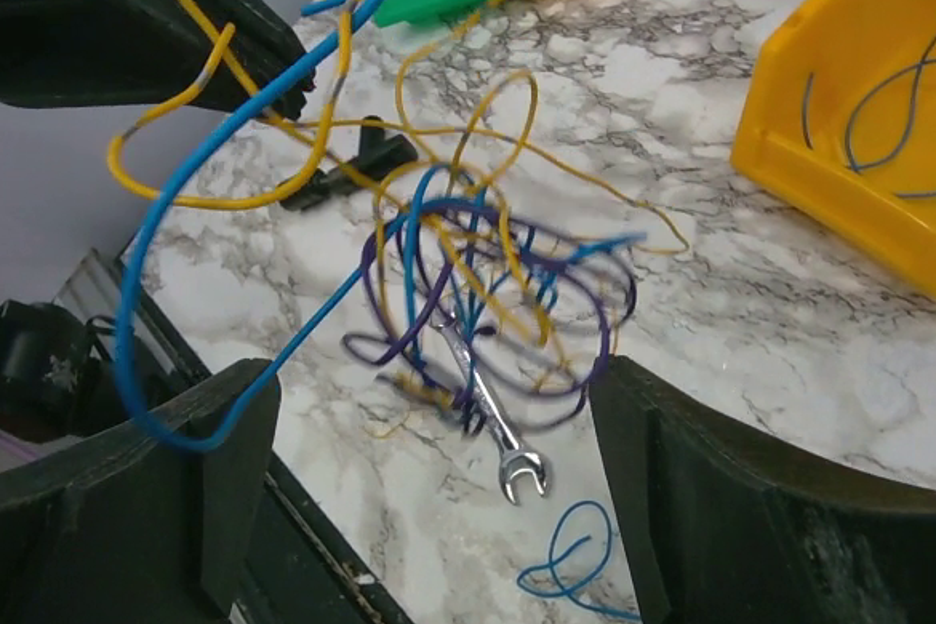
Measured only along the gripper's pointing direction, how far away from the fingertips is the small silver wrench at (520, 460)? -> Roughly 6.8 centimetres
how far ahead of the gripper tips is the yellow bin at (861, 148) along its axis -> Roughly 17.7 centimetres
The gripper needs to line up with the yellow bin at (861, 148); what side-to-side move does that take? -> 21.4 centimetres right
Where does the small silver wrench at (520, 460) sit, left or right, with respect to the gripper? -> Right
